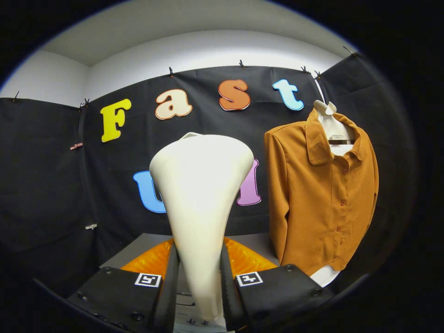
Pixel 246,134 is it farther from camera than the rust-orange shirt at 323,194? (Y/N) Y
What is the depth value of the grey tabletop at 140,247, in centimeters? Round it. Somewhere near 43 centimeters.
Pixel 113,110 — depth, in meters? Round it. About 0.80 meters from the camera.
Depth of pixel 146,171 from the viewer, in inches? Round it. 33 inches, roughly.
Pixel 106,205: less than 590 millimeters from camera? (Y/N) N
